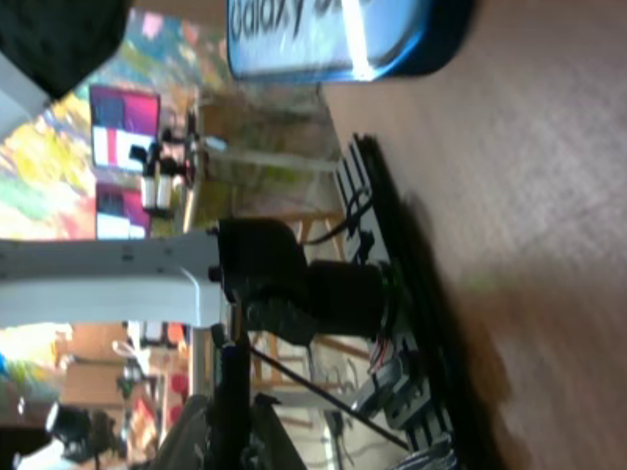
* **depth reading for pixel (130, 171):** 2.4 m
* **depth reading for pixel (300, 263):** 0.4 m
* **depth reading for pixel (304, 110):** 2.6 m
* **depth reading for pixel (157, 353):** 1.6 m
